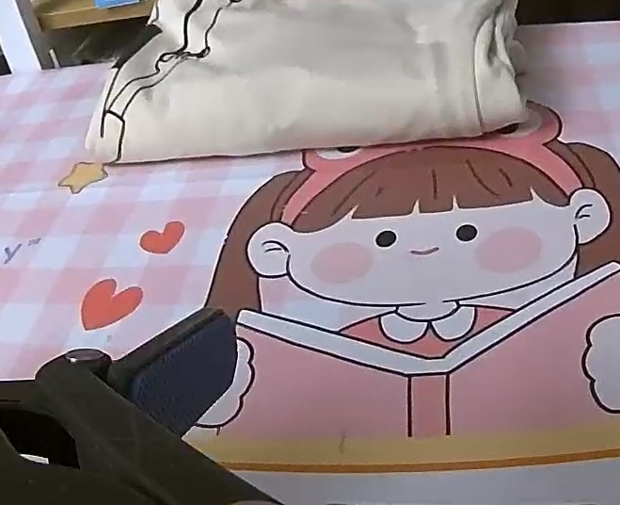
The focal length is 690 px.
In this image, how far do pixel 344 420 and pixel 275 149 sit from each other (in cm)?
17.9

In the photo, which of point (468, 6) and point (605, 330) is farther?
point (468, 6)

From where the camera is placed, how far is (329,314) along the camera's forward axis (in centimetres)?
29.8

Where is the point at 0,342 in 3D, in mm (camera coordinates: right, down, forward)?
(-158, 49, 332)

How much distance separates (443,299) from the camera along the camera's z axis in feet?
0.95

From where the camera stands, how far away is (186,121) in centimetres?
38.8

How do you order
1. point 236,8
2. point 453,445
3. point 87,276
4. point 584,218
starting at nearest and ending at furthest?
point 453,445 < point 584,218 < point 87,276 < point 236,8

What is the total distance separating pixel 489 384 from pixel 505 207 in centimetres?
10.2

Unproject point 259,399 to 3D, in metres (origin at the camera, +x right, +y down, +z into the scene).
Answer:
(-0.021, 0.057, 0.274)

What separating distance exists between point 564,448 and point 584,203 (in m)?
0.13

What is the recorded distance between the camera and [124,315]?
0.33 metres

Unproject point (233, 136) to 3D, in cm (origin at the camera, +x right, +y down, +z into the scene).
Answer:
(-4.3, -6.3, 38.4)

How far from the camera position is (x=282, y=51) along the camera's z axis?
389 millimetres

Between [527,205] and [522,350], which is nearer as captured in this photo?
[522,350]

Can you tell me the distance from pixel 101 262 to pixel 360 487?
0.636 ft

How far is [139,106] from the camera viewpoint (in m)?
0.40

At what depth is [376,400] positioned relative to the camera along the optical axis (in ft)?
0.85

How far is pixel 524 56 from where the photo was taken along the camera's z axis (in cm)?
40.2

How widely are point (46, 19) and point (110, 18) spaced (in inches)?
2.85

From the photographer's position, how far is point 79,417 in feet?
0.27

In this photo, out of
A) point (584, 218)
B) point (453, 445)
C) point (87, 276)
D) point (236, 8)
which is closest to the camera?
point (453, 445)

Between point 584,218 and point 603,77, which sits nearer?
point 584,218
